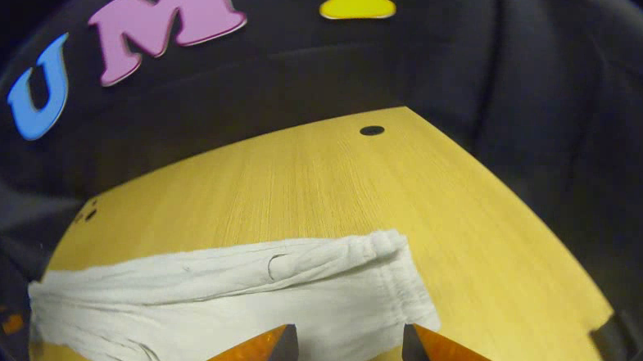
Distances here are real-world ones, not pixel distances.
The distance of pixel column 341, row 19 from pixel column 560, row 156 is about 63 centimeters.
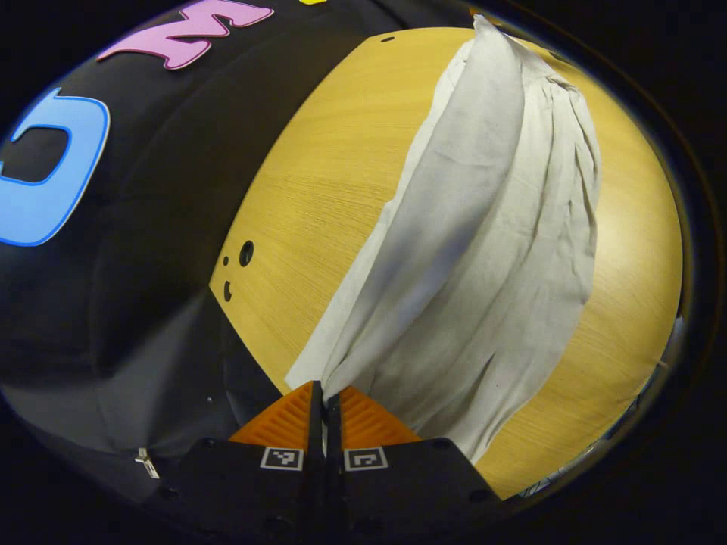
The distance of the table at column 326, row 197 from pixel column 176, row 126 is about 36 centimeters.
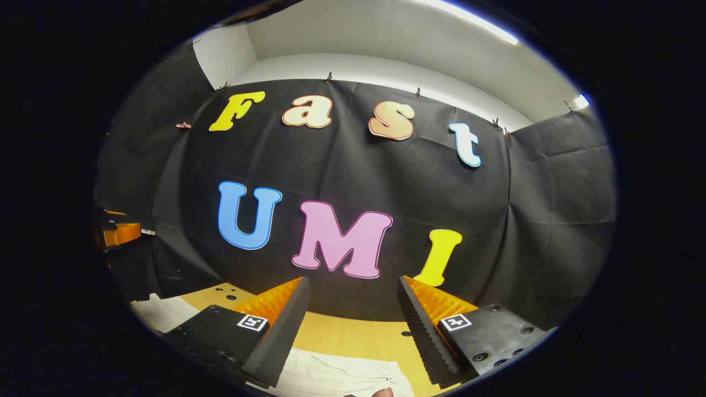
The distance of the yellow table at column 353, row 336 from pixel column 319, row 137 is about 98 centimeters.
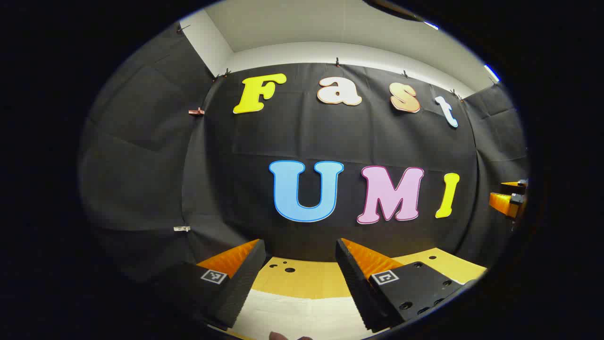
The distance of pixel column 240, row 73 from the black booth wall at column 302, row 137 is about 63 centimeters.
